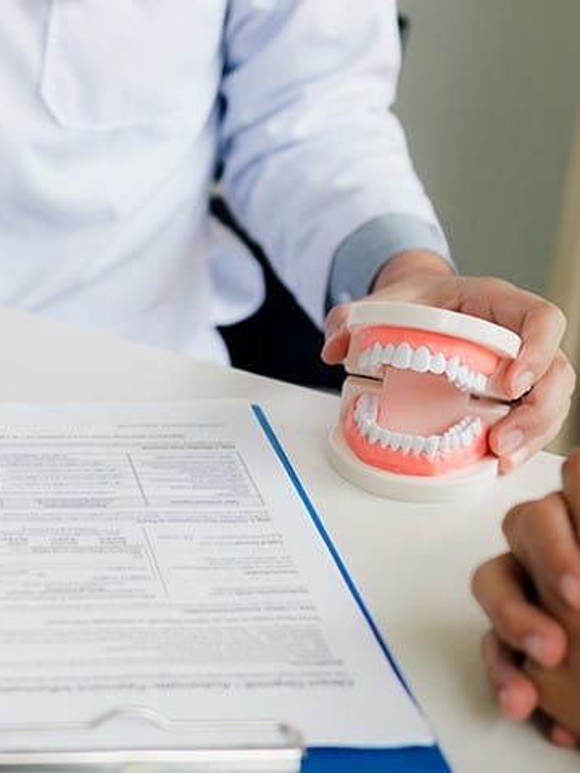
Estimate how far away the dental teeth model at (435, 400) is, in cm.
69.8
